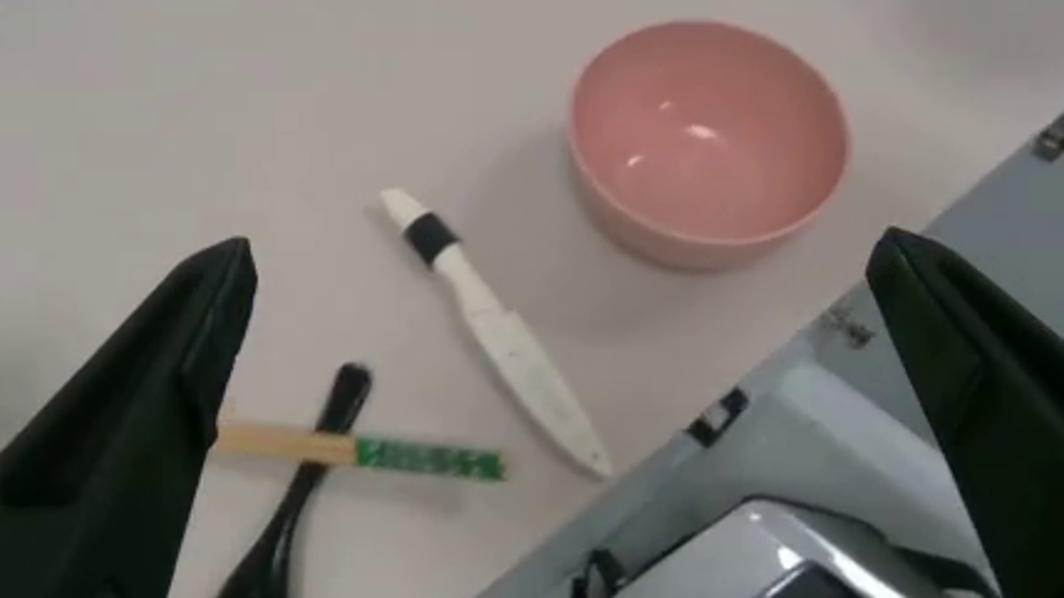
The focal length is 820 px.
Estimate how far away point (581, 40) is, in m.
0.55
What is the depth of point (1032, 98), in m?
0.53
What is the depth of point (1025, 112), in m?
0.53
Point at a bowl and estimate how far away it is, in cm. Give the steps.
Pixel: (705, 137)
Edges: (636, 30), (773, 237)
Apparent span = √((773 − 636)² + (237 − 30)²) = 248 px
Physical span ≈ 14.2 cm
Distance = focal length × physical span / apparent span = 820 × 14.2 / 248 = 47.0 cm
